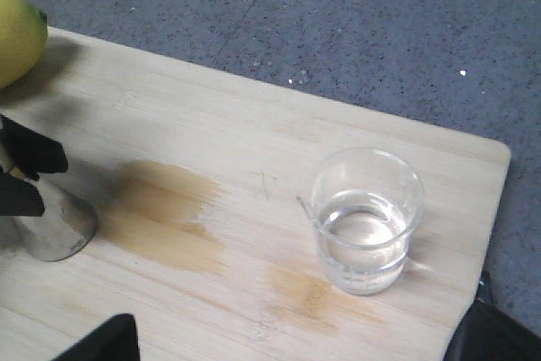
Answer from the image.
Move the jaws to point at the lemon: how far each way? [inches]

7.0 in to the left, then 2.9 in up.

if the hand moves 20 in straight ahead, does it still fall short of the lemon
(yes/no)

No.

